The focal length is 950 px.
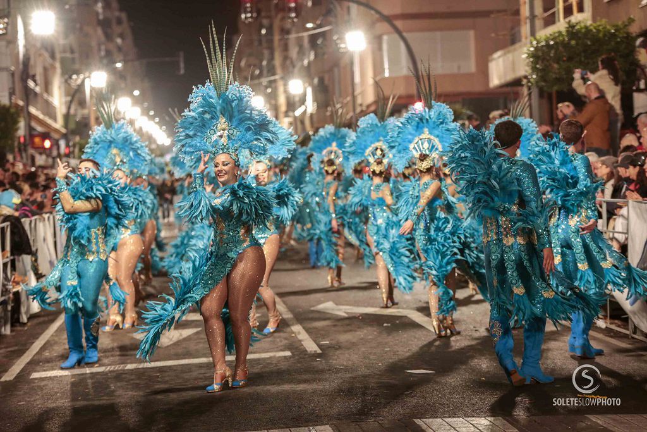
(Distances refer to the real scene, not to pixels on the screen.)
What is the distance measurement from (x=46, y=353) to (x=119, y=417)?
3406 mm

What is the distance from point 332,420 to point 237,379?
144 cm

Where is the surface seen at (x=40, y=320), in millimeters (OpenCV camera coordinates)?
(-3812, 1411, 12773)

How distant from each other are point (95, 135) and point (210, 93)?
4.08 metres

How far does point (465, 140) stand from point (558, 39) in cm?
1098

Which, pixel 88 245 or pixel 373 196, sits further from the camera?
pixel 373 196

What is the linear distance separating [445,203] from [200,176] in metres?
3.62

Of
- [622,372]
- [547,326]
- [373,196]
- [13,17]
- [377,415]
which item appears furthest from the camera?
[13,17]

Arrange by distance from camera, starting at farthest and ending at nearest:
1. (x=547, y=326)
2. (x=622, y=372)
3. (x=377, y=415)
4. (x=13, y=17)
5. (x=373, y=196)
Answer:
(x=13, y=17)
(x=373, y=196)
(x=547, y=326)
(x=622, y=372)
(x=377, y=415)

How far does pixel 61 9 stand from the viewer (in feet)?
167

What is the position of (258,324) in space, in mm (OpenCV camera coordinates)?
(-766, 1278, 11234)

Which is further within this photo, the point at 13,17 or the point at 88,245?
the point at 13,17

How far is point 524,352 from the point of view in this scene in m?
7.53

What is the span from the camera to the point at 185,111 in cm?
809

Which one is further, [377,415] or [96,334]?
[96,334]

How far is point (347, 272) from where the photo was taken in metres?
17.0

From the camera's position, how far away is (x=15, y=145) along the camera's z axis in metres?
35.0

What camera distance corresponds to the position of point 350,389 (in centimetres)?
756

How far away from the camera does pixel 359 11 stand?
46250mm

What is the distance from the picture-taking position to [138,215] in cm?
1180

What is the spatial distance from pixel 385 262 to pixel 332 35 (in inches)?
1811

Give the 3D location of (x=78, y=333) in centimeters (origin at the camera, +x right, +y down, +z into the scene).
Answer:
(-237, 114, 918)

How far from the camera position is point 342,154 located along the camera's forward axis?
17.4 m
